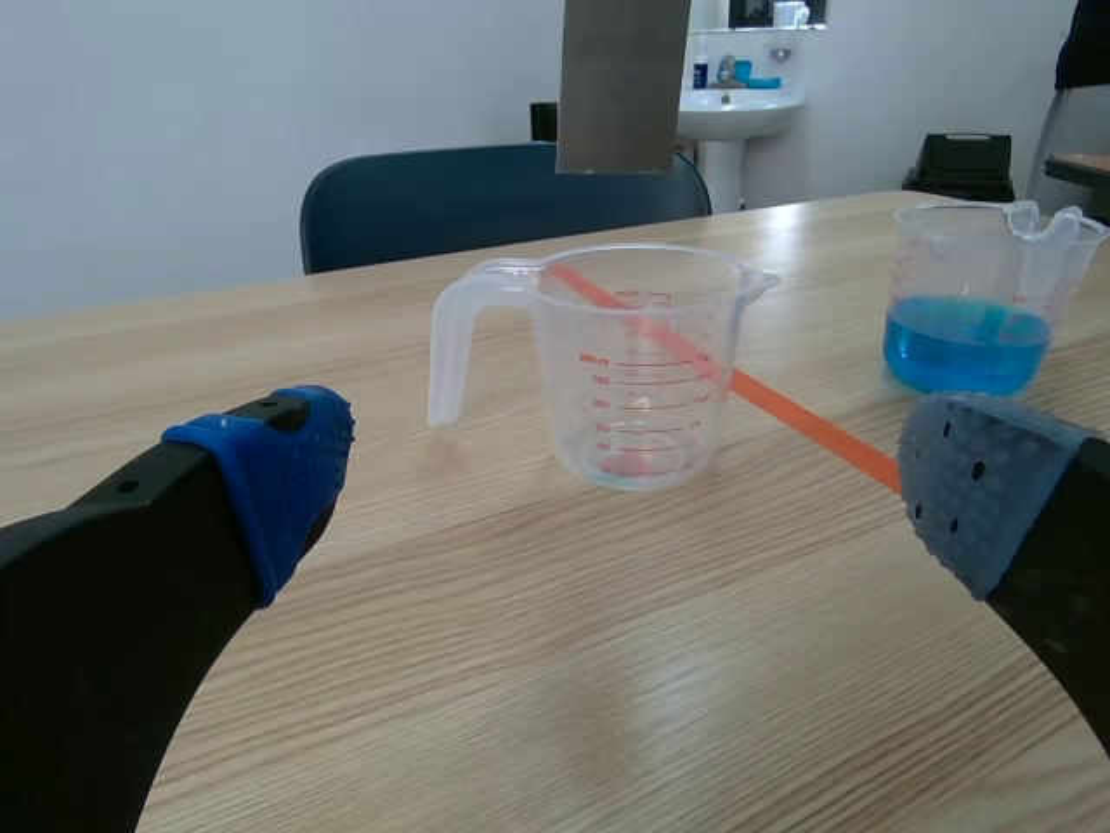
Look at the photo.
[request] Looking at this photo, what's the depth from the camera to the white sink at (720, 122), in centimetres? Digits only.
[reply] 229.0
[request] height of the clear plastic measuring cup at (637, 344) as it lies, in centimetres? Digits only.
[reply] 8.7
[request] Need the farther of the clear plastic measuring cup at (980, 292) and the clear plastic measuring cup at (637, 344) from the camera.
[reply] clear plastic measuring cup at (980, 292)
